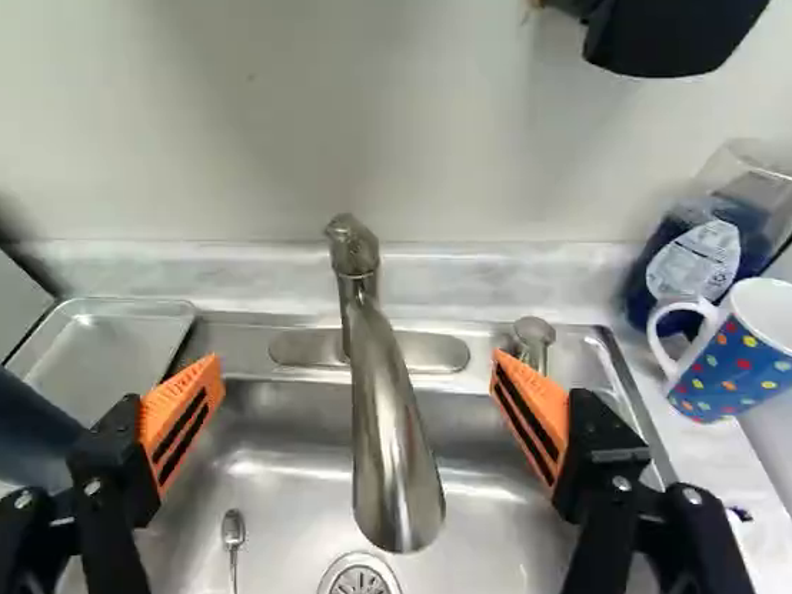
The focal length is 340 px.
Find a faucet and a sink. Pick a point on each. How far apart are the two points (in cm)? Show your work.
Faucet: at (393, 470), depth ≈ 17.8 cm
Sink: at (285, 463), depth ≈ 54.1 cm
Offset across the image ≈ 22.9 cm
Depth offset = 54.1 − 17.8 = 36.3 cm
Straight-line distance = √(offset across the image² + depth offset²) = √(22.9² + 36.3²) = 42.9 cm
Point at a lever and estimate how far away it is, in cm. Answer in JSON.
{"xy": [353, 249], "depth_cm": 31.0}
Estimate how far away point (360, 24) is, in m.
0.28
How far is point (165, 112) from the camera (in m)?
0.35
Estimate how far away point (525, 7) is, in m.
0.26
